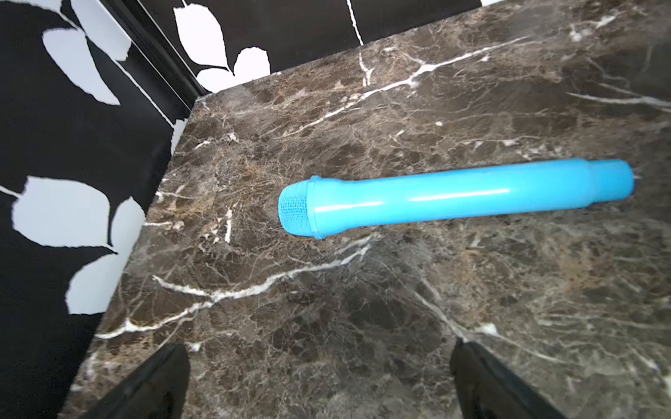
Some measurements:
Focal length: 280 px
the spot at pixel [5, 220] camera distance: 245 millimeters
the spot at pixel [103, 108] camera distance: 341 millimeters
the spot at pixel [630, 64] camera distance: 243 millimeters
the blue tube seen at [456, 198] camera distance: 199 millimeters
